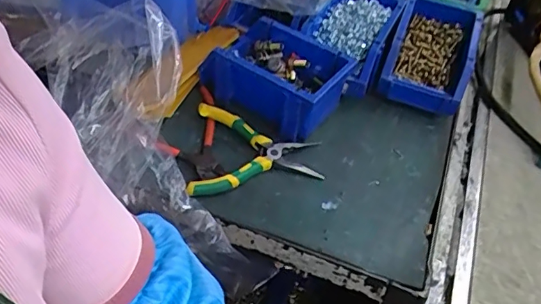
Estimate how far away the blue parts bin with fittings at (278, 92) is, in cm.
61.8
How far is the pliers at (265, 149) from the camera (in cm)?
56.6
